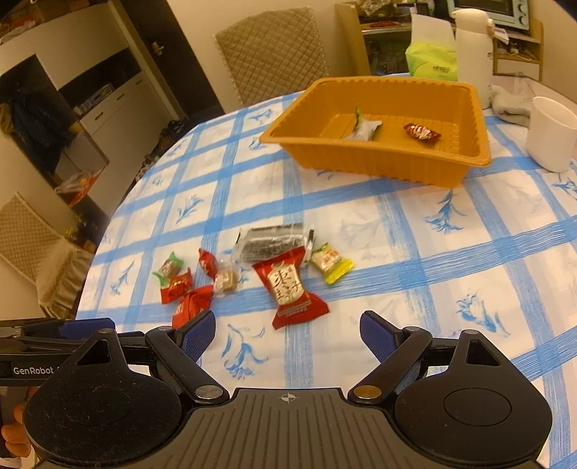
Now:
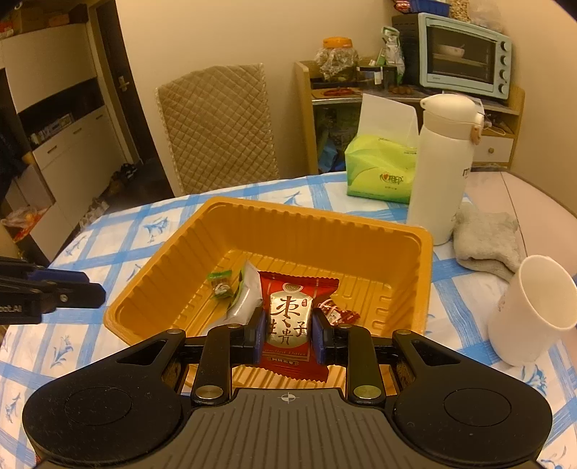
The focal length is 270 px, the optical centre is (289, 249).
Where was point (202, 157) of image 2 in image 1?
[265, 89]
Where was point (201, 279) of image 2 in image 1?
[320, 130]
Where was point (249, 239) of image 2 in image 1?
[350, 104]
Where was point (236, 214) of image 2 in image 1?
[341, 86]
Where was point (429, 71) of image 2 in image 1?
[456, 5]
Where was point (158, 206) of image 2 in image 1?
[255, 106]
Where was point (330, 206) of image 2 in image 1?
hidden
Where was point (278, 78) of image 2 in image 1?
[322, 18]
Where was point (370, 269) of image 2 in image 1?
[440, 113]
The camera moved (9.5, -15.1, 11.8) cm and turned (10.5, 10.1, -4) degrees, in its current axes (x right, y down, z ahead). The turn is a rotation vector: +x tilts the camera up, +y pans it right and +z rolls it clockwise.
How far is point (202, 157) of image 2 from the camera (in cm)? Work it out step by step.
In image 1: (265, 89)
Lens distortion: too large to triangulate
Estimated depth ≈ 101.0 cm
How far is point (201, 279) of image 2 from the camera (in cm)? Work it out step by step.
In image 1: (320, 130)
Lens distortion: too large to triangulate
Estimated depth ≈ 32.0 cm
